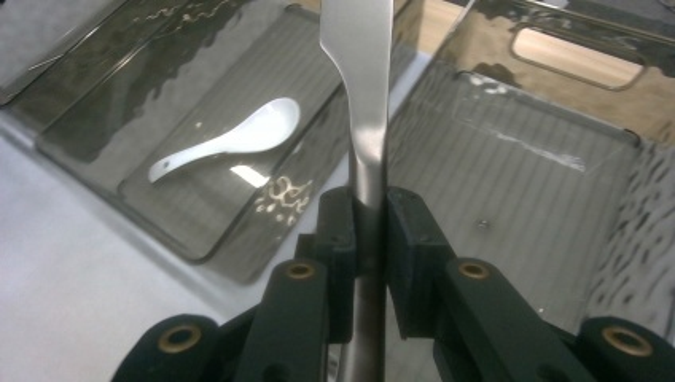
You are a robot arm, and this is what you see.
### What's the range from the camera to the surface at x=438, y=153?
The surface at x=438, y=153 sits about 27.2 cm away.

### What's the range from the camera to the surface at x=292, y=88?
The surface at x=292, y=88 sits about 31.4 cm away.

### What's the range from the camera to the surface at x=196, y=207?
The surface at x=196, y=207 sits about 27.3 cm away.

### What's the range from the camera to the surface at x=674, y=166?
The surface at x=674, y=166 sits about 20.4 cm away.

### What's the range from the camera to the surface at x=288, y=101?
The surface at x=288, y=101 sits about 27.5 cm away.

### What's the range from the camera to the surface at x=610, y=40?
The surface at x=610, y=40 sits about 22.4 cm away.

